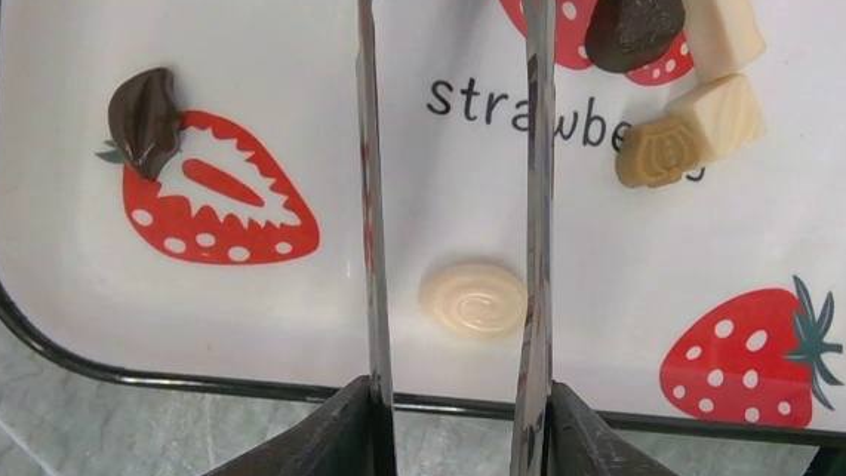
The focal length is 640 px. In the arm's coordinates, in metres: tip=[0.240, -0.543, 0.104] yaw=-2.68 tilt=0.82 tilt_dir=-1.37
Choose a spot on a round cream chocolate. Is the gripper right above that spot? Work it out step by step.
Round cream chocolate: pixel (471, 300)
Going straight down, the gripper lands at: (414, 347)
Offset right in the image ≈ 0.019 m
Offset up in the image ≈ 0.016 m
Image right, in the arm's axes = (cos(yaw), sin(yaw)) = (cos(-2.68), sin(-2.68)) = (-0.895, -0.445)
Image up, in the arm's axes = (-sin(yaw), cos(yaw)) = (0.445, -0.895)
Move = offset right × image right + offset up × image up = 0.019 × (-0.895, -0.445) + 0.016 × (0.445, -0.895) = (-0.010, -0.023) m
Goal = tip + move = (0.240, -0.543) + (-0.010, -0.023) = (0.230, -0.566) m
Distance to move = √((-0.010)² + (-0.023)²) = 0.025 m
Lined up (within 0.02 m)? 0.025 ≥ 0.02, so no
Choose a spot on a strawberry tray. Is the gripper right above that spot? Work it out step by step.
Strawberry tray: pixel (756, 281)
Going straight down, the gripper lands at: (414, 347)
Offset right in the image ≈ 0.136 m
Offset up in the image ≈ 0.023 m
Image right, in the arm's axes = (cos(yaw), sin(yaw)) = (cos(-2.68), sin(-2.68)) = (-0.895, -0.445)
Image up, in the arm's axes = (-sin(yaw), cos(yaw)) = (0.445, -0.895)
Move = offset right × image right + offset up × image up = 0.136 × (-0.895, -0.445) + 0.023 × (0.445, -0.895) = (-0.111, -0.081) m
Goal = tip + move = (0.240, -0.543) + (-0.111, -0.081) = (0.129, -0.624) m
Distance to move = √((-0.111)² + (-0.081)²) = 0.137 m
Lined up (within 0.02 m)? 0.137 ≥ 0.02, so no
